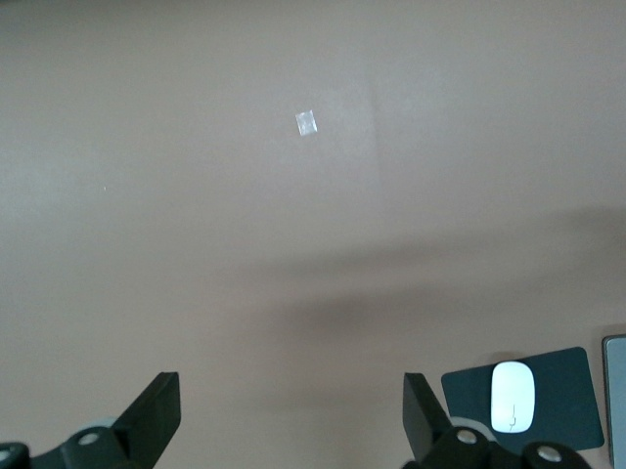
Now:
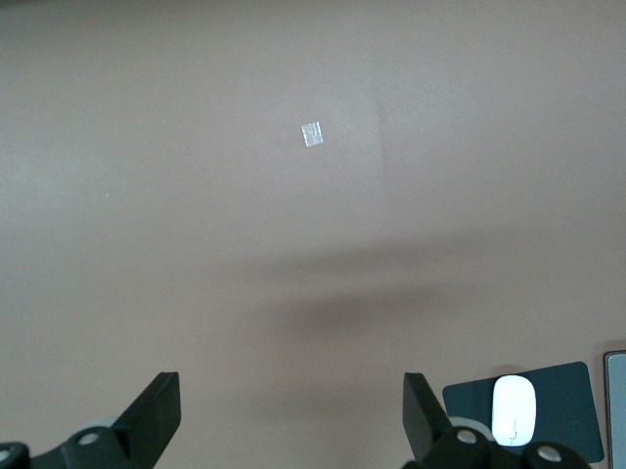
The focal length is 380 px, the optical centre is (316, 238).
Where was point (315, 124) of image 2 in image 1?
[309, 113]
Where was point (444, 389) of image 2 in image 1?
[443, 377]
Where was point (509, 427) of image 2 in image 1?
[508, 413]
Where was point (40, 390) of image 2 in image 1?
[43, 383]
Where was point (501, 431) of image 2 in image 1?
[500, 417]
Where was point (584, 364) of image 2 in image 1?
[583, 349]
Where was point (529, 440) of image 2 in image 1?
[528, 427]
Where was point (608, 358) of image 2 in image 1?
[607, 342]
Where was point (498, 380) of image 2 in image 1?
[496, 366]
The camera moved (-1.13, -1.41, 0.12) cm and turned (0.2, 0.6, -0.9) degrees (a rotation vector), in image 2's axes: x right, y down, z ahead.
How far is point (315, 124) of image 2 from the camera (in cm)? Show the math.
Match in image 1: (309, 113)
Lens distortion: small
Without the rotation = (309, 113) rotated by (-0.2, -0.6, 0.9) degrees = (307, 114)
Parallax in y = 114 - 124 = -10 px
Pixels from centre = 114 - 238 = -124 px
Depth = (focal length * move down - pixels from centre * move ahead) / parallax = (380 * (-1.41) - (-124) * 0.12) / (-10) = (-535.8 - (-14.88)) / (-10) = -520.92 / (-10) = 52.1 cm
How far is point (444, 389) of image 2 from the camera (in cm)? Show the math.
Match in image 1: (443, 377)
Lens distortion: small
Without the rotation = (443, 377) rotated by (-0.2, -0.6, 0.9) degrees = (437, 380)
Parallax in y = 380 - 389 = -9 px, too small to triangulate
Depth by eye ≈ 57.3 cm
